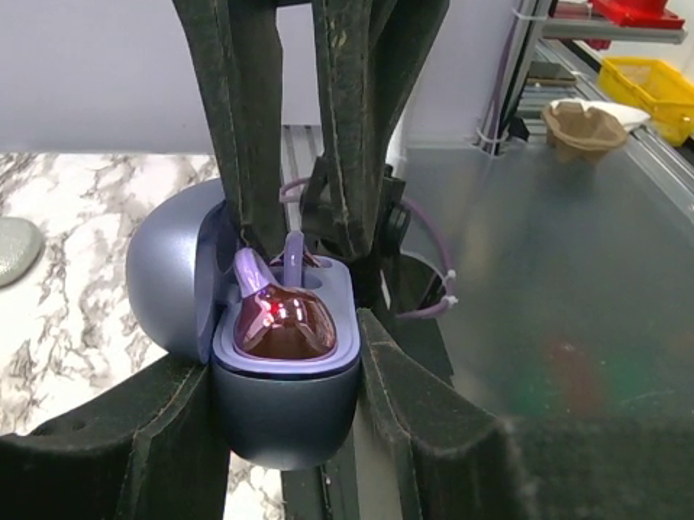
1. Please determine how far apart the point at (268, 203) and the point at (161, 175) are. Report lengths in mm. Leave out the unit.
588
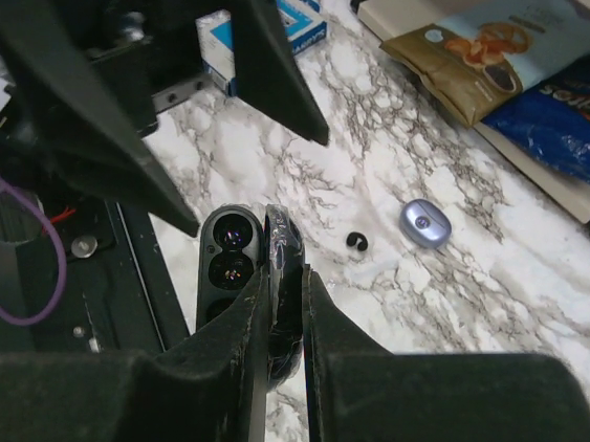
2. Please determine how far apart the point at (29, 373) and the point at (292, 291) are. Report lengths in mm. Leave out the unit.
107
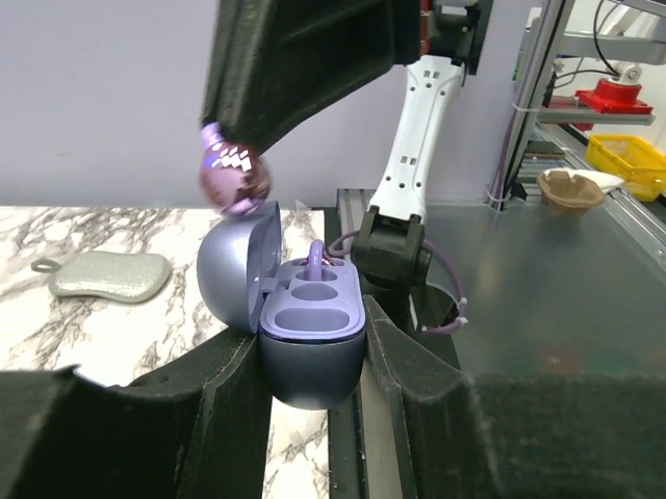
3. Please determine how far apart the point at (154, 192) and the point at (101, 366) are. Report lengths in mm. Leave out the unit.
390
